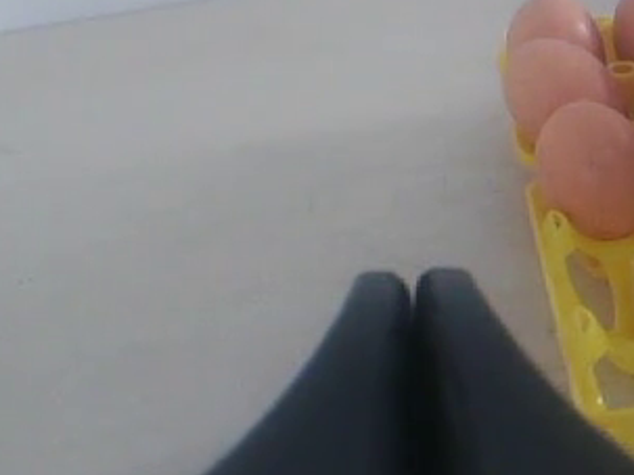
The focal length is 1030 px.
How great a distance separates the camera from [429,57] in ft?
1.835

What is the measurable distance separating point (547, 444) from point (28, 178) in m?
0.488

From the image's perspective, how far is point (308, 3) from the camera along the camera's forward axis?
0.643 meters

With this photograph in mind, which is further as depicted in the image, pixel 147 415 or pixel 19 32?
pixel 19 32

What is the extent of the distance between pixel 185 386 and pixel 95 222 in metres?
0.124

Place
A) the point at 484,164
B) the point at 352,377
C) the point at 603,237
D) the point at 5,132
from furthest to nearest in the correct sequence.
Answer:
the point at 5,132
the point at 484,164
the point at 603,237
the point at 352,377

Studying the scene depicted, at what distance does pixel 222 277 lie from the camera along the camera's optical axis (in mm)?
441

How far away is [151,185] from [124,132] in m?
0.061

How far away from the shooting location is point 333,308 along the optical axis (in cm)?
40.3

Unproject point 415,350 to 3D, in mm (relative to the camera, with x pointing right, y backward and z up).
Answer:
(10, -101, -11)

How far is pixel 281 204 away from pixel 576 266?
6.15 inches

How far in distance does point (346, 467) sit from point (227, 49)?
551 mm

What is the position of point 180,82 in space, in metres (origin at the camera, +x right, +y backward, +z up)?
(-0.077, -0.588, 0.088)

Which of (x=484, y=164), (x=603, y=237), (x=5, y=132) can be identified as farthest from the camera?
(x=5, y=132)

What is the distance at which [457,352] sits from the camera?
0.319 ft

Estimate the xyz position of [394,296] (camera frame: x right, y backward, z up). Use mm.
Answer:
(9, -114, -6)

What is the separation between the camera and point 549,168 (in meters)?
0.358

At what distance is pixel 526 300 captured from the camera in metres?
0.393

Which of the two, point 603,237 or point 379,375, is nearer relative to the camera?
point 379,375

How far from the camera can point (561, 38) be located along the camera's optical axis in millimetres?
414

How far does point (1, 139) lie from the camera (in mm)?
580

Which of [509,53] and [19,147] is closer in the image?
[509,53]

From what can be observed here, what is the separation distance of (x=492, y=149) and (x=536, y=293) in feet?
0.338
